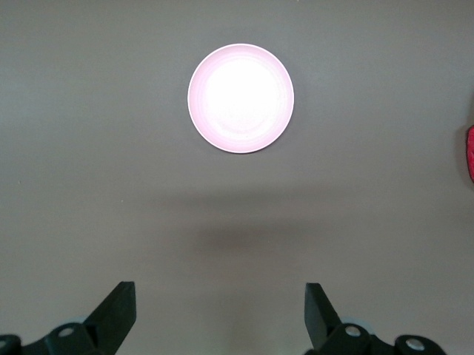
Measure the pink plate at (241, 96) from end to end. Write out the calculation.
Real size ≈ 20.0 cm
Endpoints: (203, 60), (279, 136)
Size in pixels = sqrt((279 - 203)^2 + (136 - 60)^2) = 107 px
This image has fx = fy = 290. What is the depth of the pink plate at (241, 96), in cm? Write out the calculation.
Distance = focal length * real size / size in pixels = 290 * 20.0 / 107 = 54.2 cm
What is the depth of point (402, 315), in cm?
62.1
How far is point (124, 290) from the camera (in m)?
0.14
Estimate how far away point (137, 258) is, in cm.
62.3
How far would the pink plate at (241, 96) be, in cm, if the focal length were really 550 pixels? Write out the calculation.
Distance = focal length * real size / size in pixels = 550 * 20.0 / 107 = 102.8 cm
